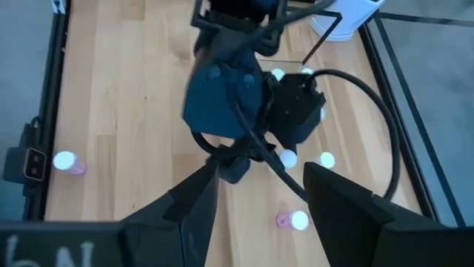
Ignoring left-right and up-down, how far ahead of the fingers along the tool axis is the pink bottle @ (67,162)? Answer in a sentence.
In the gripper's forward direction, the gap from the tips to the pink bottle @ (67,162) measures 8.1 in.
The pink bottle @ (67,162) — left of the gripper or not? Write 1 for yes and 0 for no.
1
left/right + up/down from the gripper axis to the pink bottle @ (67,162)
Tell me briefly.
Go 10.0 in left and 4.1 in down.
